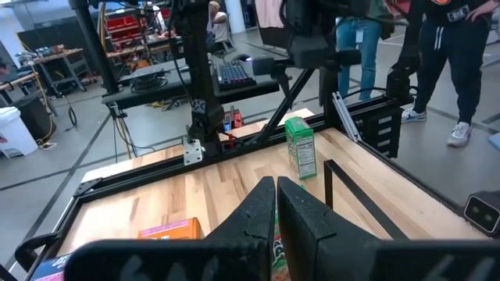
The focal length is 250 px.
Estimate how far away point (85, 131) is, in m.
3.754
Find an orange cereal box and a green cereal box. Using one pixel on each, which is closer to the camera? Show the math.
Orange cereal box: pixel (184, 229), depth ≈ 27.7 cm
Green cereal box: pixel (301, 151), depth ≈ 53.6 cm
Depths: 27.7 < 53.6
Answer: orange cereal box
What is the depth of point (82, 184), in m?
0.707
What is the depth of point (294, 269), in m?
0.077
